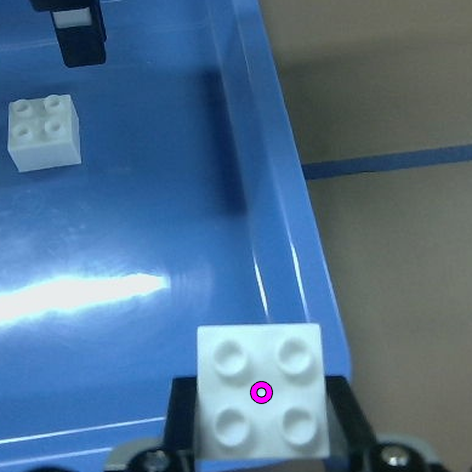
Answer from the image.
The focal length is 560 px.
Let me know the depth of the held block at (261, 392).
5.4 inches
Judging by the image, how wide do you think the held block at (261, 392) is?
1.2 inches
